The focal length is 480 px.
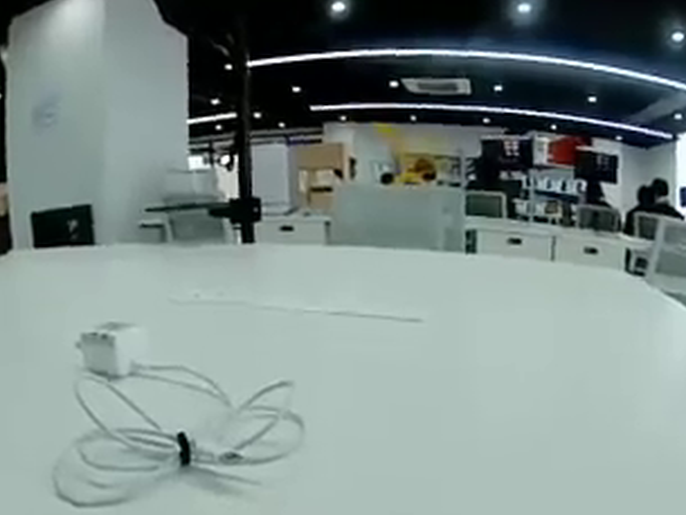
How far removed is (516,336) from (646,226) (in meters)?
3.841

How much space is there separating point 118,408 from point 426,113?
19.805 ft

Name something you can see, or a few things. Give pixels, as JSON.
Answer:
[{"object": "white Type-C cable", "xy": [169, 439]}]

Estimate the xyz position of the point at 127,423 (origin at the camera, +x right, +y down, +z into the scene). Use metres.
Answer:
(-0.126, 0.096, 0.246)

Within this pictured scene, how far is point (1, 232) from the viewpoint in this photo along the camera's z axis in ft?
9.779

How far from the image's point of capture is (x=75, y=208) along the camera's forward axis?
2.608 m

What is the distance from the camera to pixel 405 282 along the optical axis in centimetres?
71.3

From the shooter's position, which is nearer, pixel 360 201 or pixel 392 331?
pixel 392 331

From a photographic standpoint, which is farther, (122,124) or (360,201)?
(122,124)

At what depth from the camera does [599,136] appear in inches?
231.71

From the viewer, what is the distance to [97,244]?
2.735 metres

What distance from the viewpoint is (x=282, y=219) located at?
101.50 inches

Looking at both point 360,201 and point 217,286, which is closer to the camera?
point 217,286

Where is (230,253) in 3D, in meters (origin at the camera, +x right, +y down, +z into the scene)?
(-0.249, -0.012, 1.042)

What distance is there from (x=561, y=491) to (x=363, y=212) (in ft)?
4.818

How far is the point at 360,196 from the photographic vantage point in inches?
64.90

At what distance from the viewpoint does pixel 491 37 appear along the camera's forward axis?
4.492m

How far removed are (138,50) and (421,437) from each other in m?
3.329
